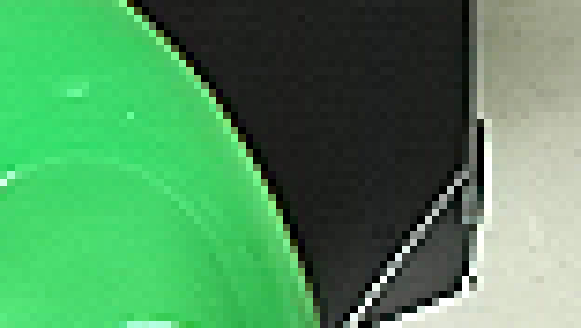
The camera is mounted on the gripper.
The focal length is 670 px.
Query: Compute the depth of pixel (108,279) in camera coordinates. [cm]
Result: About 16.5 centimetres
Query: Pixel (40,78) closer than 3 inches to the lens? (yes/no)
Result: No
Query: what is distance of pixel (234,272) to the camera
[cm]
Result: About 14.6 centimetres
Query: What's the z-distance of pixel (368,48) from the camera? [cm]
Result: About 41.6 centimetres
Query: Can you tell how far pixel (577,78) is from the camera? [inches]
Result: About 27.0 inches
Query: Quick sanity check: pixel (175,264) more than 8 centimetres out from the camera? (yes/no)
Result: Yes
